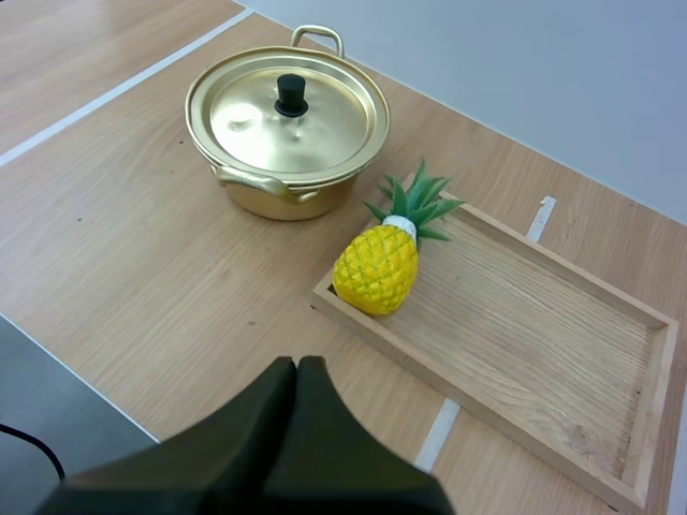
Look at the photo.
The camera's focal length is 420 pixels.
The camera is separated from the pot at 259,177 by two hundred eighty-three millimetres.
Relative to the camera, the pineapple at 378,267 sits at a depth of two hundred eighty-nine millimetres.
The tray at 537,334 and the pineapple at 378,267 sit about one hundred fifty-four millimetres from each other.
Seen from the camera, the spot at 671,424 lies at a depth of three hundred twenty-two millimetres.
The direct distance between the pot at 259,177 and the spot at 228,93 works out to one hundred twenty-five millimetres.
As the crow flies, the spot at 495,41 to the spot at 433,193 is two hundred one millimetres.
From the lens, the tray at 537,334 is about three hundred forty-one millimetres away.
